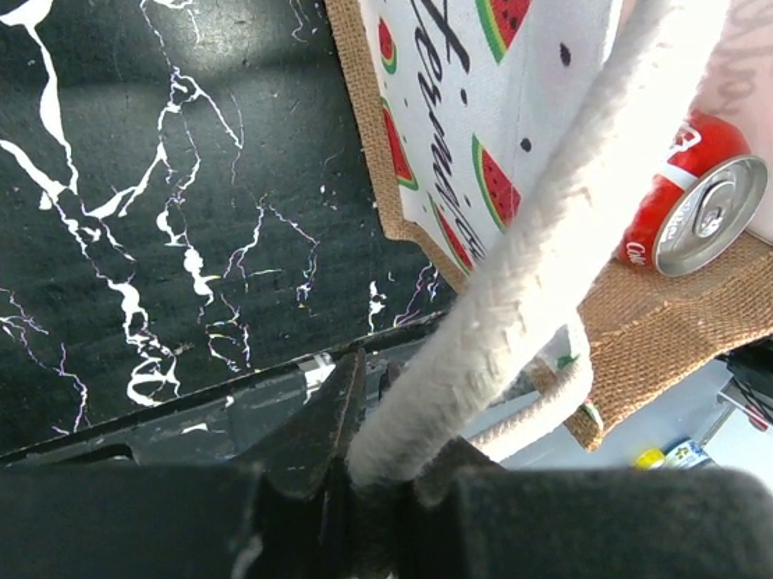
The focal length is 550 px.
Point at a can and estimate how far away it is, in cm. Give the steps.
Pixel: (705, 195)
Opposite edges: (663, 273), (738, 130)
Span in pixels = √((738 − 663)² + (273 − 130)²) = 161 px
Physical span ≈ 5.9 cm
Distance = focal length × physical span / span in pixels = 550 × 5.9 / 161 = 20.2 cm
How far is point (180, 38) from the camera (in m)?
0.197
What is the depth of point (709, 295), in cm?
21.5
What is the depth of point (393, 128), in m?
0.241
